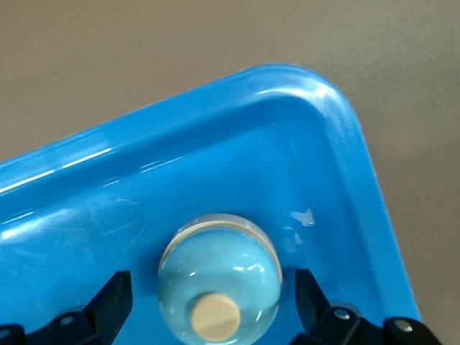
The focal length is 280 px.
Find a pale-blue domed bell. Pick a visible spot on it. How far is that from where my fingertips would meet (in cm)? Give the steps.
Where the fingertips would meet: at (213, 274), depth ~ 16.4 cm
Pale-blue domed bell: at (219, 284), depth ~ 11.7 cm
Ahead = object depth - fingertip depth = 11.7 - 16.4 = -4.7 cm
Right of the fingertips ~ 0.6 cm
Down from the fingertips ~ -1.3 cm
Total distance = sqrt(ahead**2 + right**2 + down**2) = sqrt((-4.7)**2 + 0.6**2 + (-1.3)**2) = 4.9 cm
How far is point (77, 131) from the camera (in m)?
0.15
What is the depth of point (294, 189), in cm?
14.5
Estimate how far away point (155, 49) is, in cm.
14.4
